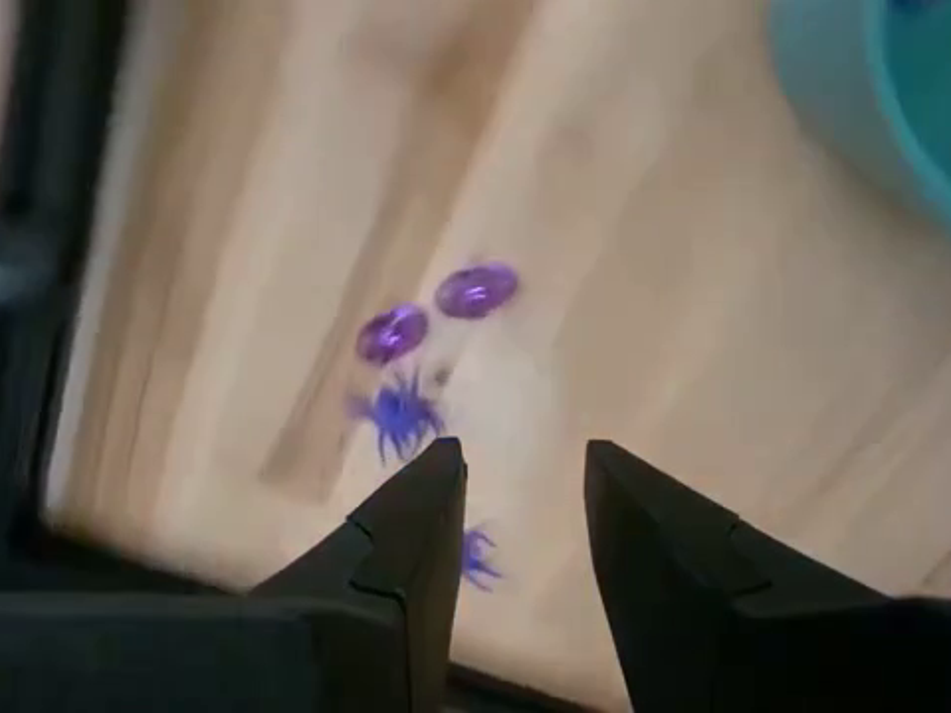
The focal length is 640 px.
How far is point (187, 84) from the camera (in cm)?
16.6
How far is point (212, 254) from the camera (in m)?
0.185
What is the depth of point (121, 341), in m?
0.196
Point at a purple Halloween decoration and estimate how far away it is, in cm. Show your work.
Location: (401, 412)
Opposite edges: (377, 431), (431, 400)
Size in the image = sqrt((431 - 377)**2 + (431 - 400)**2) = 62 px
Actual size ~ 2.0 cm
Distance from the camera = focal length * actual size / size in the image = 640 * 2.0 / 62 = 20.6 cm
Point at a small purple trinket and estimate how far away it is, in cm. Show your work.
Location: (480, 286)
Opposite edges: (436, 302), (517, 282)
Size in the image = sqrt((517 - 436)**2 + (302 - 282)**2) = 83 px
Actual size ~ 2.4 cm
Distance from the camera = focal length * actual size / size in the image = 640 * 2.4 / 83 = 18.5 cm
